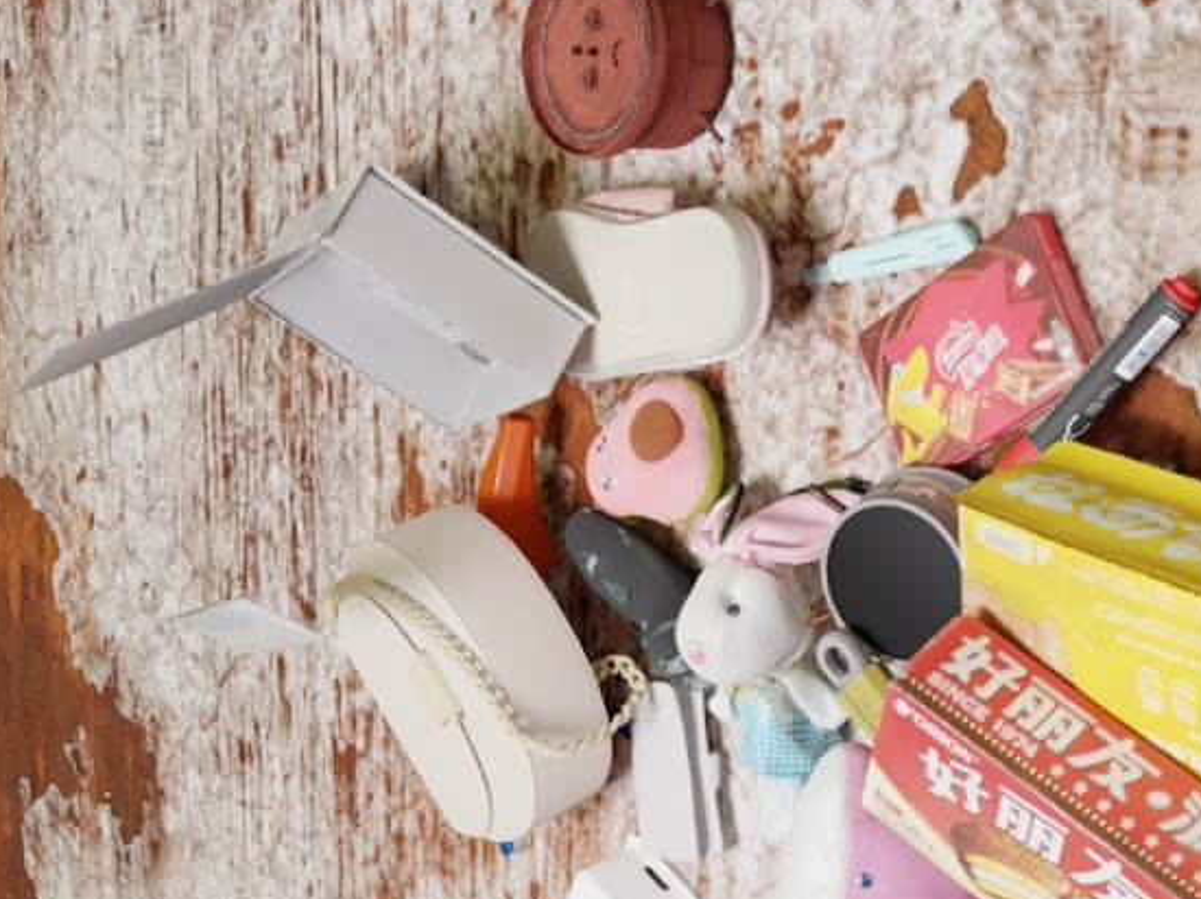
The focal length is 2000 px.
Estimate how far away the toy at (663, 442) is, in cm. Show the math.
Edges: (666, 375), (665, 526)
True size parallel to the image plane ~ 9.0 cm
Apparent size = sqrt((666 - 665)**2 + (526 - 375)**2) = 151 px
Depth = focal length * true size / apparent size = 2000 * 9.0 / 151 = 119.2 cm
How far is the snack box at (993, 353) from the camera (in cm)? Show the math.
Edges: (885, 418), (1078, 276)
True size parallel to the image plane ~ 12.2 cm
Apparent size = sqrt((1078 - 885)**2 + (418 - 276)**2) = 240 px
Depth = focal length * true size / apparent size = 2000 * 12.2 / 240 = 101.7 cm
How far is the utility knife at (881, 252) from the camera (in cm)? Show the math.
Edges: (803, 274), (980, 235)
True size parallel to the image plane ~ 9.7 cm
Apparent size = sqrt((980 - 803)**2 + (274 - 235)**2) = 181 px
Depth = focal length * true size / apparent size = 2000 * 9.7 / 181 = 107.2 cm
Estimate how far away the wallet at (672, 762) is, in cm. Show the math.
Edges: (673, 682), (680, 866)
True size parallel to the image plane ~ 11.4 cm
Apparent size = sqrt((680 - 673)**2 + (866 - 682)**2) = 184 px
Depth = focal length * true size / apparent size = 2000 * 11.4 / 184 = 123.9 cm
